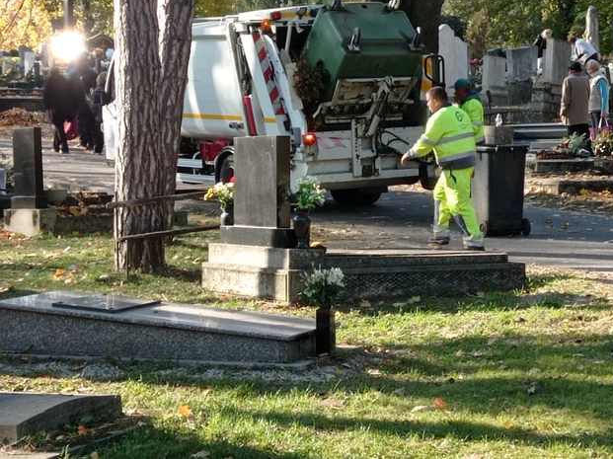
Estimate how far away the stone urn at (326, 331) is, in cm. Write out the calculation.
Edges: (325, 307), (325, 354)
Physical span: about 30.9 cm
Apparent span = 354 - 307 = 47 px
Focal length: about 1170 px
Depth = focal length * physical span / apparent span = 1170 * 30.9 / 47 = 769.2 cm
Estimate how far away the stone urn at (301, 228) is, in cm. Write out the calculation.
Edges: (301, 209), (301, 248)
Physical span: about 32.8 cm
Apparent span = 248 - 209 = 39 px
Depth = focal length * physical span / apparent span = 1170 * 32.8 / 39 = 984.0 cm
